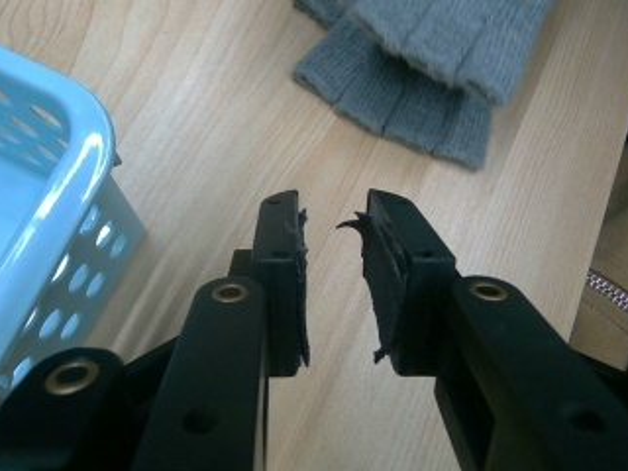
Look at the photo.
### Could you estimate how far the surface at (146, 220) is from the camera, in inches? A rough figure will do.
7 inches

### Can you tell me whether the surface at (438, 322) or the surface at (589, 159) is closer to the camera?
the surface at (438, 322)

### Depth reading at the surface at (108, 134), in inches? A rough figure will do.
4 inches

### Which is closest to the camera between the surface at (364, 52) and the surface at (509, 299)?
the surface at (509, 299)

### How much distance separates the camera from the surface at (150, 240), in inches? A rough figure will do.
7 inches

### Between the surface at (146, 220) and the surface at (438, 322), what's the distance, in inches? A rough figure will do.
5 inches

